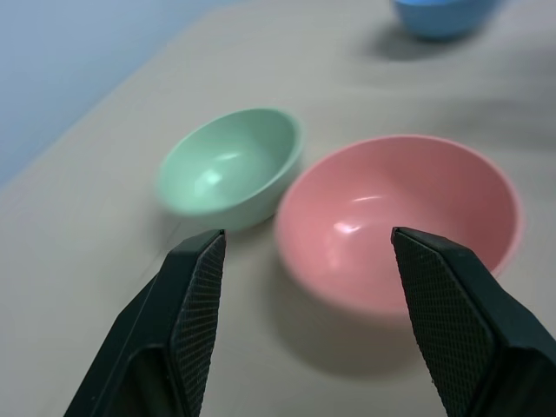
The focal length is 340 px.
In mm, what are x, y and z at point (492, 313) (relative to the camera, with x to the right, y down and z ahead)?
(38, 19, 61)

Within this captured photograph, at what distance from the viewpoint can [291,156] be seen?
27.0cm

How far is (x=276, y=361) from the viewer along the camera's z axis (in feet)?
0.711

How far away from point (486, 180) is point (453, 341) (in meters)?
0.170

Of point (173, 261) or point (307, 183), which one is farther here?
point (307, 183)

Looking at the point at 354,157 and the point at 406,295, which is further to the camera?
the point at 354,157

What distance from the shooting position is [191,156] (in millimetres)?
344

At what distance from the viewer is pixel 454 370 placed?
0.068 meters

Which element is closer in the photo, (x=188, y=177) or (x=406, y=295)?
(x=406, y=295)

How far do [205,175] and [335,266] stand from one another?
0.572 feet

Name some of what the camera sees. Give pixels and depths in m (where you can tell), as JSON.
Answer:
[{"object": "green bowl", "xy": [230, 168], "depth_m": 0.350}, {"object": "pink bowl", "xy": [399, 221]}, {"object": "blue bowl", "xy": [442, 15]}]

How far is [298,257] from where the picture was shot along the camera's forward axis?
0.222 metres

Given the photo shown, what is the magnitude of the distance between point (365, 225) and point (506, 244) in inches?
4.02

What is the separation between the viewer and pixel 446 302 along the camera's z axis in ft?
0.233

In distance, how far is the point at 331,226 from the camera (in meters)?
0.258

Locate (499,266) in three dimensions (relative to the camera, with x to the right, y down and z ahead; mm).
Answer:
(109, 28, 166)

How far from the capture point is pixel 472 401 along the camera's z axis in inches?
2.49
